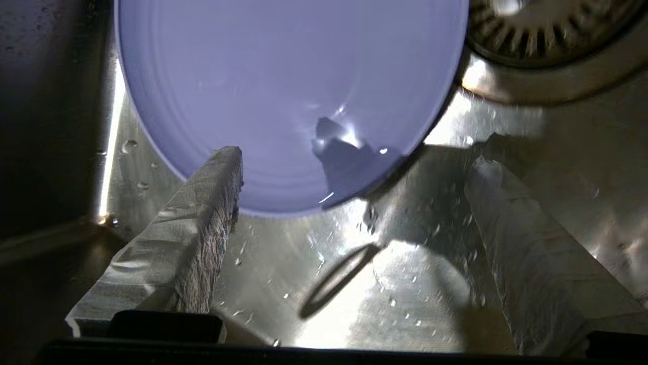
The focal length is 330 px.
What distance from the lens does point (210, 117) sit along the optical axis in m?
0.226

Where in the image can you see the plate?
[284, 101]
